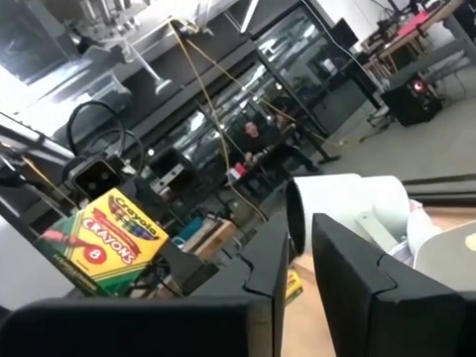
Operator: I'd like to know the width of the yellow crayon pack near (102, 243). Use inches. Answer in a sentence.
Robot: To fit around the yellow crayon pack near (102, 243), the fingers should spread 2.8 inches.
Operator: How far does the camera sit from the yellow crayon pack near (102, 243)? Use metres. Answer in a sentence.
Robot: The distance from the camera to the yellow crayon pack near (102, 243) is 0.267 metres.
